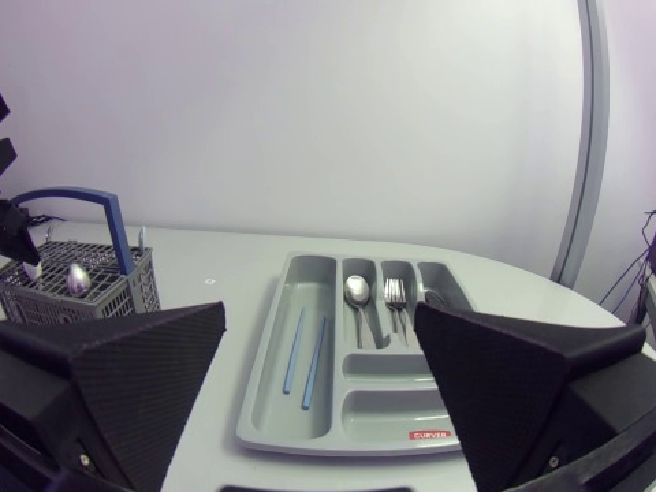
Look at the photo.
Question: What depth does the camera see the basket seen at (x=78, y=286) at? Roughly is fine. Spell it out.
Answer: Twenty-four centimetres

Question: For this image, determine the depth of pixel (x=338, y=470). Roughly is fine. Spell it out.
Answer: Twenty-three centimetres

Question: distance camera the organizer seen at (x=263, y=383)
Roughly is fine. Spell it out.
Answer: Twenty-nine centimetres

